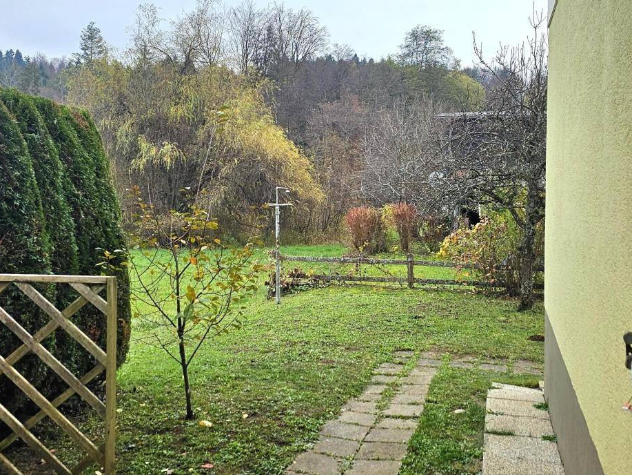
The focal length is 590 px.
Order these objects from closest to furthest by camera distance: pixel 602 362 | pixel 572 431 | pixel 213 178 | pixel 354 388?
pixel 602 362 < pixel 572 431 < pixel 354 388 < pixel 213 178

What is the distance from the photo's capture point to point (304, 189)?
18569mm

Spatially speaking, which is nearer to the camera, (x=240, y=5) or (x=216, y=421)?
(x=216, y=421)

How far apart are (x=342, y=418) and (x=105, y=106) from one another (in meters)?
15.0

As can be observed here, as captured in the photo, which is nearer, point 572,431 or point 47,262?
point 572,431

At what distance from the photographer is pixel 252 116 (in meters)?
18.3

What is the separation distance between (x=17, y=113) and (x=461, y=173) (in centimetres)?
713

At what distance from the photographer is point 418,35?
25920 mm

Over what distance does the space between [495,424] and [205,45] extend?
16.9 m

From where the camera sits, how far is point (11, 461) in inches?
140

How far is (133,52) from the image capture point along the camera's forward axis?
17.6 m

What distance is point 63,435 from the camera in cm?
410

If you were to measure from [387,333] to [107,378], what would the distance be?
5280 millimetres

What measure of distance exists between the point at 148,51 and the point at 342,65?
387 inches

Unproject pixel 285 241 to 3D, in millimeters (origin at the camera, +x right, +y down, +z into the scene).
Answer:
(-967, 104, 18939)

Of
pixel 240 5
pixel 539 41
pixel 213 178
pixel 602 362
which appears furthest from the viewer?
pixel 240 5

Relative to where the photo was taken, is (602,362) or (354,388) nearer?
(602,362)

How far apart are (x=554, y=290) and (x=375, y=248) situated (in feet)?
37.2

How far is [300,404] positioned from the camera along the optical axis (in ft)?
15.8

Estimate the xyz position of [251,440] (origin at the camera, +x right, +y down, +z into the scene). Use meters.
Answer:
(-0.42, 1.33, 4.00)

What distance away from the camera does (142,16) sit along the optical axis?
1770 centimetres

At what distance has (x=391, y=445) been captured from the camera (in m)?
3.89

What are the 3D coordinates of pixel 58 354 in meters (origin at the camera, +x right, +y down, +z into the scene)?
(-1.72, 0.77, 4.02)
